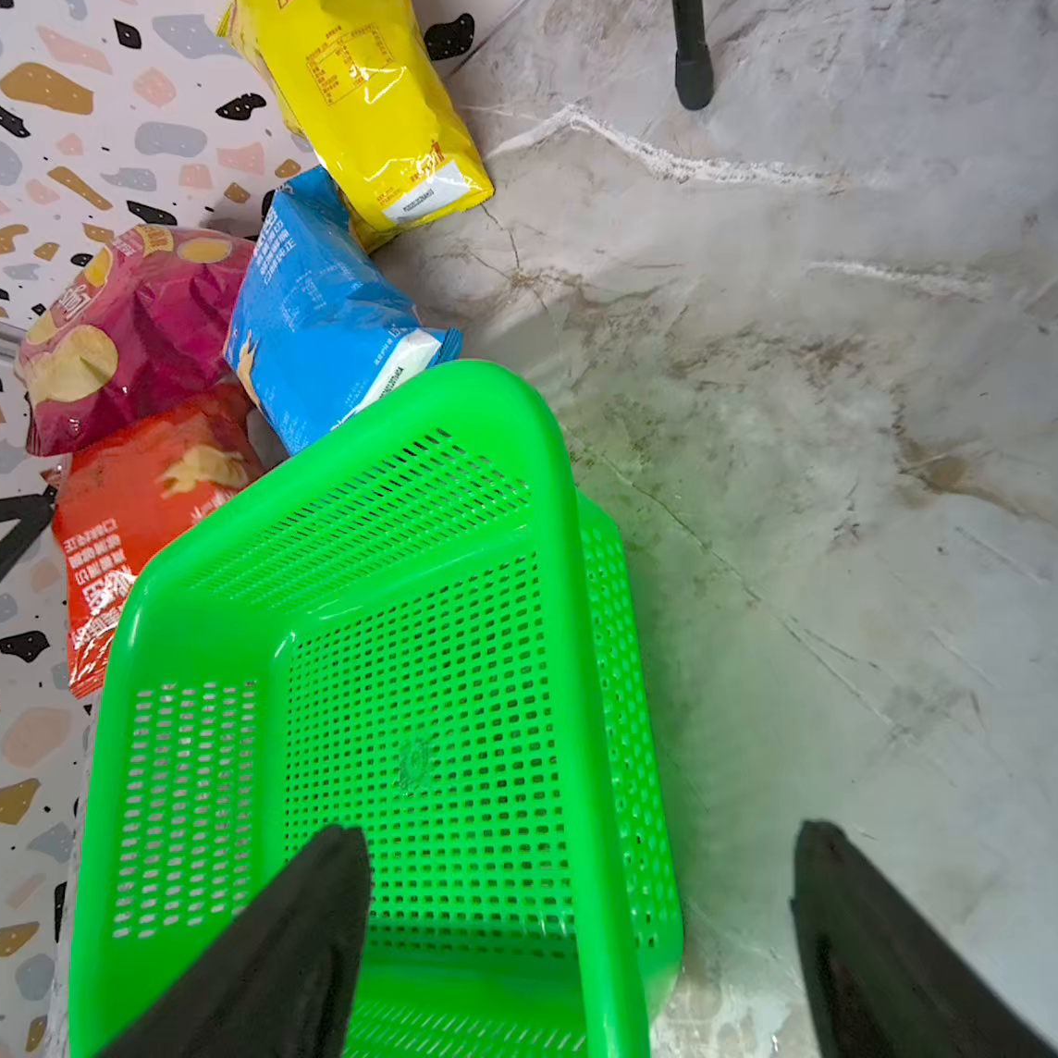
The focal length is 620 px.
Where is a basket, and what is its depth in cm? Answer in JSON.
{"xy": [374, 655], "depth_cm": 38.4}
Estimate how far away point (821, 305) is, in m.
0.256
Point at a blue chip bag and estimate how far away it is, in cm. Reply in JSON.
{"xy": [330, 338], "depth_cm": 36.0}
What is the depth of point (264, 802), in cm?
41.4
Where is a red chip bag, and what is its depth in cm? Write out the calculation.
Position in the image: (121, 350)
Opposite edges: (96, 254), (168, 407)
Span in the image = √((168 - 96)² + (407 - 254)²) = 169 px
Real span ≈ 13.2 cm
Distance = focal length · real span / span in the image = 620 · 13.2 / 169 = 48.4 cm
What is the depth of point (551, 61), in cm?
39.9
